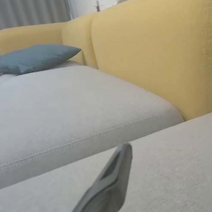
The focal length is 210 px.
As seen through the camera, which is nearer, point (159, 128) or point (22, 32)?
point (159, 128)

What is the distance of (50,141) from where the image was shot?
52.9 cm

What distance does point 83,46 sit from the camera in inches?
68.06

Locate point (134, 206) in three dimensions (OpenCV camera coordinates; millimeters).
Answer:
(28, 109, 218)

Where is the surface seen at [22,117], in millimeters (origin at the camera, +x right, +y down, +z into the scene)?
(-216, 35, 652)

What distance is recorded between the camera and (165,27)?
0.65 metres

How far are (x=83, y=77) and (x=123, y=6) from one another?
373 millimetres

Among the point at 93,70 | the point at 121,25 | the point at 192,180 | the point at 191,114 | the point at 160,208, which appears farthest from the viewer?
the point at 93,70

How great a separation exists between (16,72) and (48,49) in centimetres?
27.6

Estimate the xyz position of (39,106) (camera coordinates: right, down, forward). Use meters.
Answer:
(-0.191, 0.003, 0.716)

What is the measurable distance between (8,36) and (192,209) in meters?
2.77

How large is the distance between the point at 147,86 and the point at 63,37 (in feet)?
6.35

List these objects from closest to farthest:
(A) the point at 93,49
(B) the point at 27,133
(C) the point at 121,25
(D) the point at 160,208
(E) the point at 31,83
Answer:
(D) the point at 160,208 → (B) the point at 27,133 → (C) the point at 121,25 → (E) the point at 31,83 → (A) the point at 93,49

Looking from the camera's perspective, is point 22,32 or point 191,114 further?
point 22,32

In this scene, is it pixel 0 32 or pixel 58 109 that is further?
pixel 0 32

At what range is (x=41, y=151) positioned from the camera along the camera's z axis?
51.0 centimetres

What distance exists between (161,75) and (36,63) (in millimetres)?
1048

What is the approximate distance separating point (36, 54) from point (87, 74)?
63.9 cm

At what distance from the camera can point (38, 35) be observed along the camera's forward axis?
8.676 feet

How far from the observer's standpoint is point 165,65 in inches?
27.18

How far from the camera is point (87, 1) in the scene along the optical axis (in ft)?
8.10

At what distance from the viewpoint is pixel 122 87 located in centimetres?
83.5

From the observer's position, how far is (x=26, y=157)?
1.648 feet
